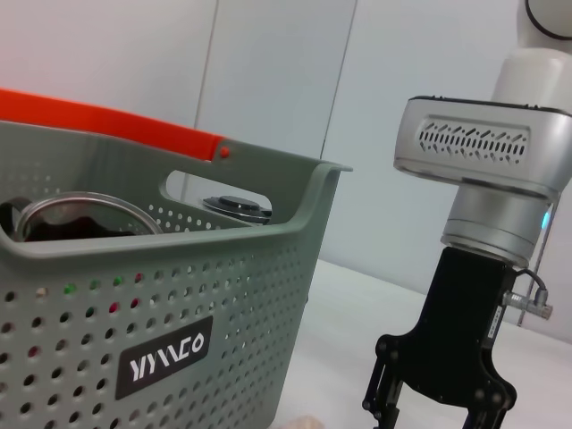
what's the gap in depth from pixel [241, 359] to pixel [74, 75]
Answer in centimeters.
Roughly 17.9 centimeters.
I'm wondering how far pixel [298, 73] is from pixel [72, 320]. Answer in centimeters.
Roughly 71.1 centimeters.
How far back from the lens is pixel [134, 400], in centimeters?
Roughly 22.8 centimeters.
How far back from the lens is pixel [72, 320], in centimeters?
Roughly 19.0 centimeters.
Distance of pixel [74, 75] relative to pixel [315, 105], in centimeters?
Roughly 50.5 centimeters.
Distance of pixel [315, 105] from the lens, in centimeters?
Roughly 92.3 centimeters.
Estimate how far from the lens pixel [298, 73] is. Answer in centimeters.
Roughly 84.5 centimeters.
